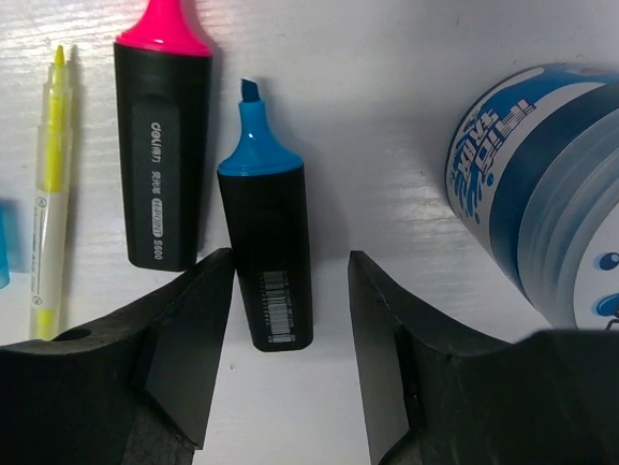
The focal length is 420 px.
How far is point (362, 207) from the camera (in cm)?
14.9
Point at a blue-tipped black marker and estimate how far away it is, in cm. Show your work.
Pixel: (267, 242)
Opposite edges: (226, 218), (307, 212)
Span in the image = √((307 − 226)² + (218 − 212)²) = 81 px
True span ≈ 2.7 cm
Distance from the camera = focal length × true span ÷ span in the image = 420 × 2.7 ÷ 81 = 14.0 cm
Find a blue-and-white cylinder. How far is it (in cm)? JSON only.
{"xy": [564, 209], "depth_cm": 8.2}
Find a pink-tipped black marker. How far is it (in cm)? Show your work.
Pixel: (163, 155)
Opposite edges: (117, 114), (208, 109)
Span in the image = √((208 − 117)² + (114 − 109)²) = 91 px
True span ≈ 2.7 cm
Distance from the camera = focal length × true span ÷ span in the image = 420 × 2.7 ÷ 91 = 12.5 cm
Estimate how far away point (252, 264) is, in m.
0.14
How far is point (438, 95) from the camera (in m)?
0.13
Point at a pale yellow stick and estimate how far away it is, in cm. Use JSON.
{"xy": [52, 200], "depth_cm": 14.1}
